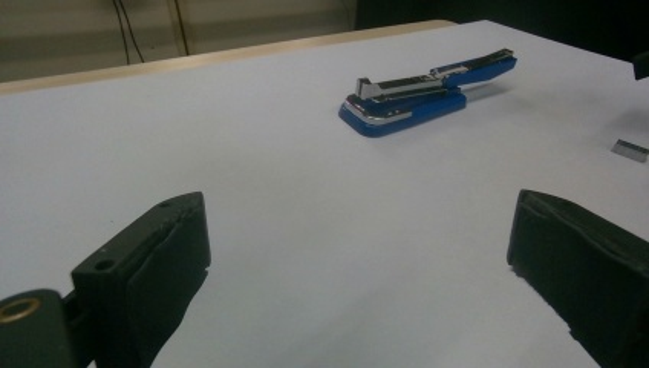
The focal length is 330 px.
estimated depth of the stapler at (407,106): 312 millimetres
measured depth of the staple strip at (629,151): 290 millimetres
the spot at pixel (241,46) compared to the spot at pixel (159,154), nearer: the spot at pixel (159,154)
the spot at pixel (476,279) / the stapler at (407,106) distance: 178 millimetres
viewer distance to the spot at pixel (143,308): 64 millimetres
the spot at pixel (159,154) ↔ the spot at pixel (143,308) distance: 225 millimetres
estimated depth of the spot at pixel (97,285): 58 millimetres
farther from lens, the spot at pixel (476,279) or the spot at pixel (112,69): the spot at pixel (112,69)
